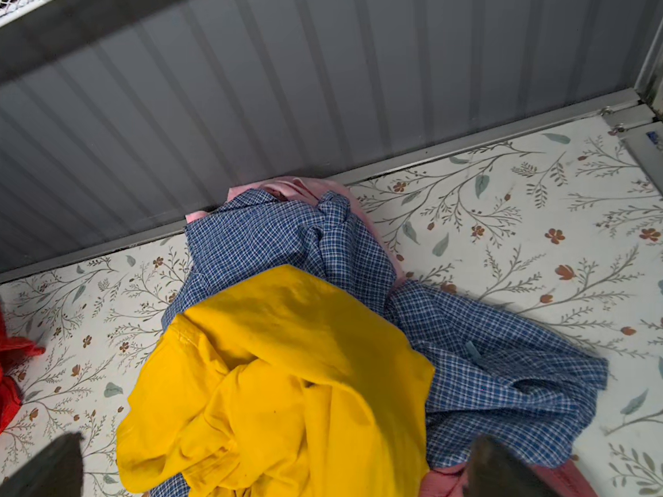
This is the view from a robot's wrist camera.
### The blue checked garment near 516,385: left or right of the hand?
Right

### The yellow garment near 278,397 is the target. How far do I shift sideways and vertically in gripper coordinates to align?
Right 0.2 inches and down 5.6 inches

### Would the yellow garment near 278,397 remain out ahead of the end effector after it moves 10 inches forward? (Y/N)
N

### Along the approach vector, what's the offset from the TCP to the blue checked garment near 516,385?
5.9 inches

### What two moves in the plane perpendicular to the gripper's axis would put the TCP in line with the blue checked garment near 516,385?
Right 7.3 inches and down 5.6 inches

